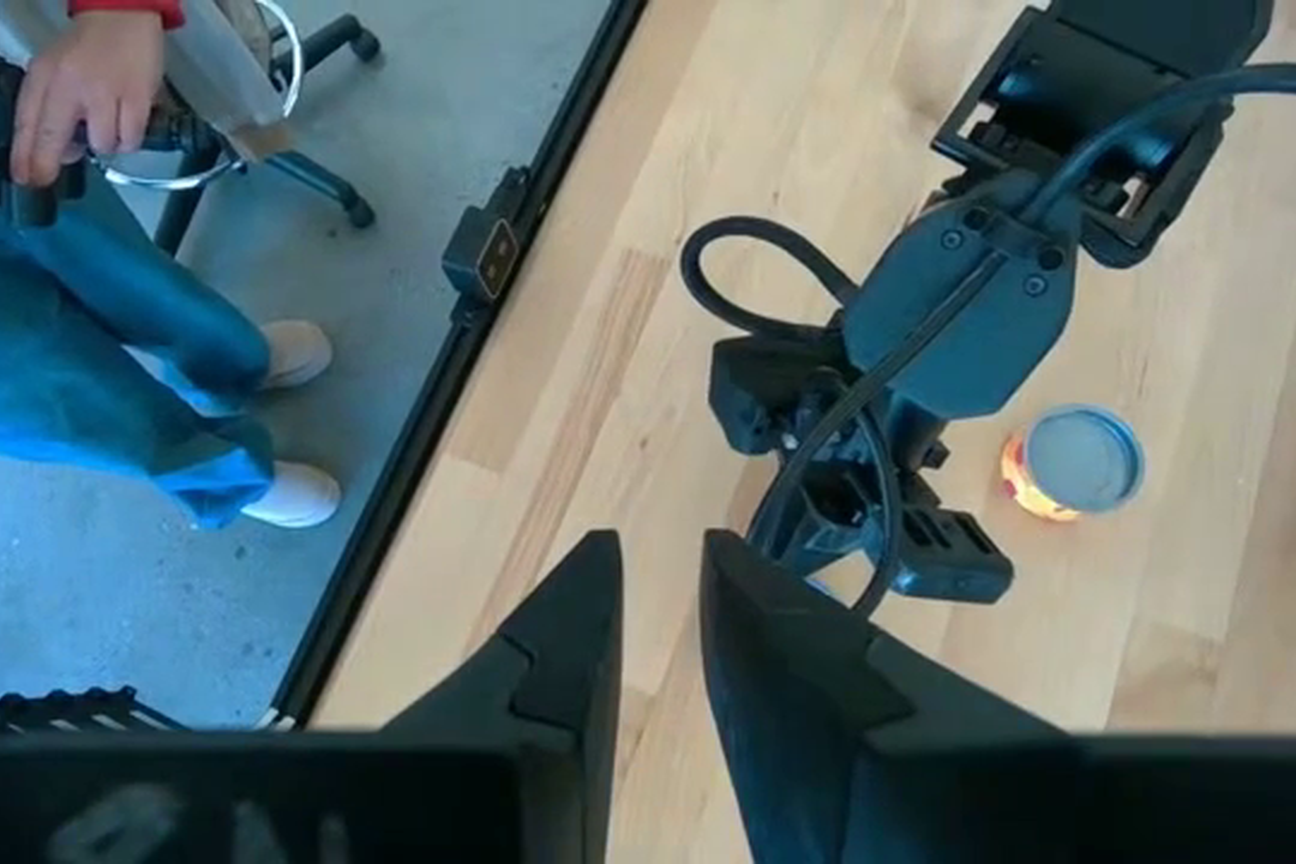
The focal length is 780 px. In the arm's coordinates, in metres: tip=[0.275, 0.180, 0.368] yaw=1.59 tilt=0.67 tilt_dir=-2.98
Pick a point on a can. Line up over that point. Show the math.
Can: pixel (1074, 464)
Spot straight below the gripper: (663, 645)
Gap right in the image ≈ 0.238 m
Gap up in the image ≈ 0.096 m
Image right, in the arm's axes = (cos(yaw), sin(yaw)) = (cos(1.59), sin(1.59)) = (-0.019, 1.000)
Image up, in the arm's axes = (-sin(yaw), cos(yaw)) = (-1.000, -0.019)
Move = gap right · image right + gap up · image up = 0.238 · (-0.019, 1.000) + 0.096 · (-1.000, -0.019) = (-0.101, 0.236) m
New position = tip + move = (0.275, 0.180) + (-0.101, 0.236) = (0.174, 0.416) m
Distance to move = √((-0.101)² + 0.236²) = 0.257 m
Already lined up (within 0.02 m)? 0.257 ≥ 0.02, so no
